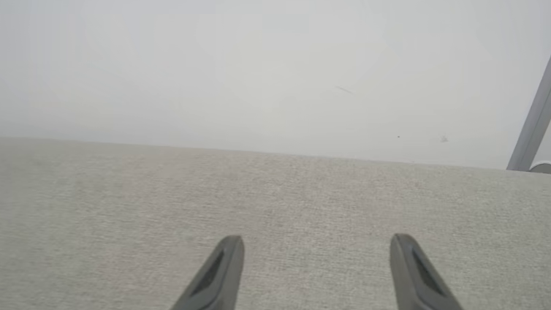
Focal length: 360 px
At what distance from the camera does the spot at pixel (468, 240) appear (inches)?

10.0 inches.

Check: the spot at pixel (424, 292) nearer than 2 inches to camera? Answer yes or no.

No.

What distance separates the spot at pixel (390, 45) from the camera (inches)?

18.2 inches.

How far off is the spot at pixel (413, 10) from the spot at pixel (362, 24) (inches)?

2.4 inches.

